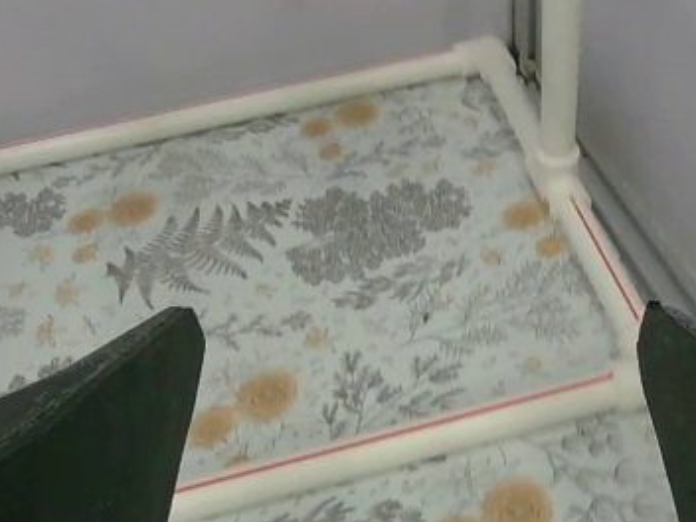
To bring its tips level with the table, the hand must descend 12.5 in.
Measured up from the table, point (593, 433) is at 0.0 in.
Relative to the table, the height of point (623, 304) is 0.6 in.
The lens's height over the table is 17.2 in.
